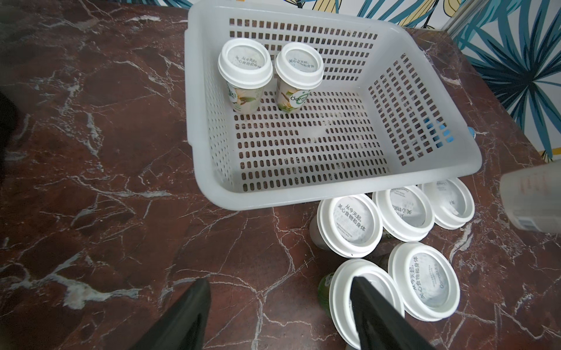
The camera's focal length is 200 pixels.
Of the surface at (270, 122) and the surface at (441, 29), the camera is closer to the surface at (270, 122).
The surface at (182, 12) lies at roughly 39.0 cm from the camera.
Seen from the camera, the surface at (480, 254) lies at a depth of 32.4 cm.
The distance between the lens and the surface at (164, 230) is 23.7 cm.
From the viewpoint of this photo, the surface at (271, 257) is 25.1 cm away.
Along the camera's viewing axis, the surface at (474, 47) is 60.5 cm out.
